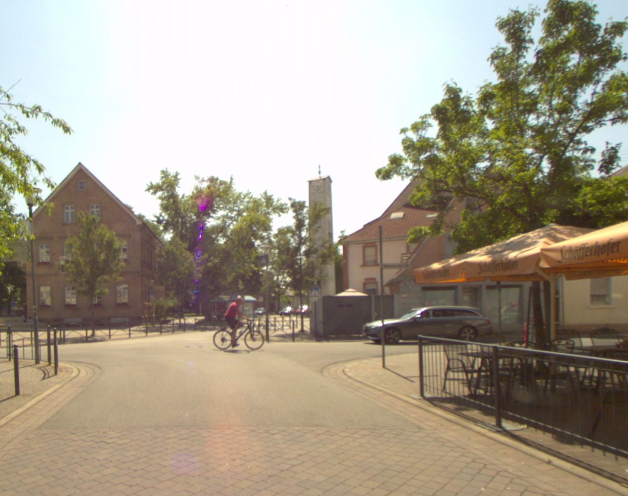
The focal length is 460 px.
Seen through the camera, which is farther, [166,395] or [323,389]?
[323,389]

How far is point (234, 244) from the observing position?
4957 cm

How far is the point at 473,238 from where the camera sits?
10668 mm

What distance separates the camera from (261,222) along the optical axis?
1700 inches

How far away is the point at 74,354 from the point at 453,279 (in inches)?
494

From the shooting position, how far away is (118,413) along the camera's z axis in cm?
651

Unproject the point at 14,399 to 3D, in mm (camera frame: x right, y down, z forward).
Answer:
(-5314, 2626, 7022)

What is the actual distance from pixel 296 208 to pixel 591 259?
23220 millimetres

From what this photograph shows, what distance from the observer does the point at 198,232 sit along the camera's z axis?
4330cm

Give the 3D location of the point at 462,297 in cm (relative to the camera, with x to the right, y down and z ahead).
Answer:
(677, 249, 2470)

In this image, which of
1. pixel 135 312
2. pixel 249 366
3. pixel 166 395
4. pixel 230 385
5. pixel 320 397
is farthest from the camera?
pixel 135 312

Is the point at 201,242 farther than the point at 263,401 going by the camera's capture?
Yes

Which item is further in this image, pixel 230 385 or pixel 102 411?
pixel 230 385

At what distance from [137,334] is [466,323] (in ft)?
63.0

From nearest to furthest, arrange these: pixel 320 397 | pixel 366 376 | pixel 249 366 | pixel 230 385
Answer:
pixel 320 397 → pixel 230 385 → pixel 366 376 → pixel 249 366

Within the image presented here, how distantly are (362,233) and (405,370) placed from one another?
32.0 metres

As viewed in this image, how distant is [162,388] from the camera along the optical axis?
851 cm

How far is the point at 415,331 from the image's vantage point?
64.2ft

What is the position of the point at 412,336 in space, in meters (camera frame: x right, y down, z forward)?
(3.64, 3.53, 19.53)

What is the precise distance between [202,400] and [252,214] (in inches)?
1457

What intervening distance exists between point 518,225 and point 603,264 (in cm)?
653

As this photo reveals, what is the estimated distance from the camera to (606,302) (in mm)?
25977

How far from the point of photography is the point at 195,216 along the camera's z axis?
5087 centimetres
